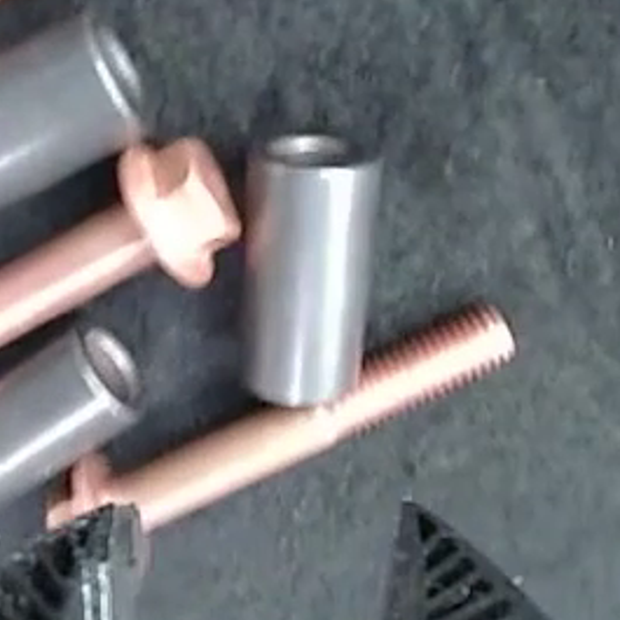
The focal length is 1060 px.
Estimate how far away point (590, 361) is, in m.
0.17
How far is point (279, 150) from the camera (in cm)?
15.2
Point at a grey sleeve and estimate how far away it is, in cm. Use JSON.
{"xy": [307, 267], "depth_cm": 15.3}
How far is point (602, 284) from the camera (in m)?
0.16
